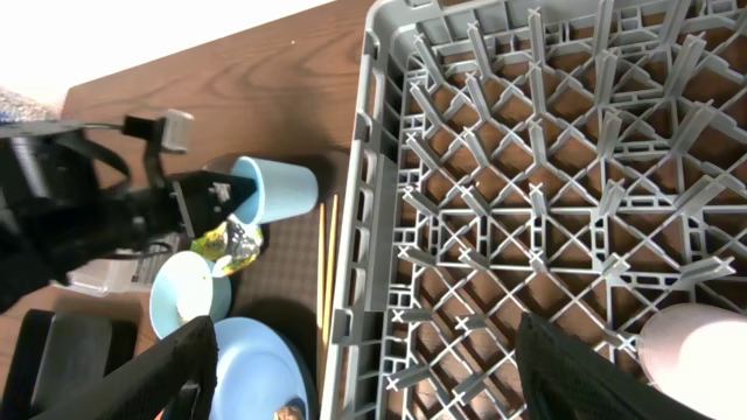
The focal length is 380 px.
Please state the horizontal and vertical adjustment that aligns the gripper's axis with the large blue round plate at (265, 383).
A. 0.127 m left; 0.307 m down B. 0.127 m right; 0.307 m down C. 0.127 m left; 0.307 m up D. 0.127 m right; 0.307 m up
A
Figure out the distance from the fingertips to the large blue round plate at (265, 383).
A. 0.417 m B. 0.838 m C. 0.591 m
A
